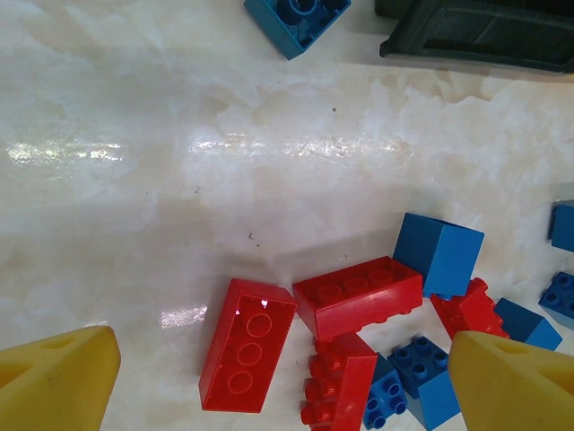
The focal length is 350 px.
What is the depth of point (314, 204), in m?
0.19
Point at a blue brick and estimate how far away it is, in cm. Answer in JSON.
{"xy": [439, 249], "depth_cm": 18.8}
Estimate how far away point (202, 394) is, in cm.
18.0
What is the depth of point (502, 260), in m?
0.25
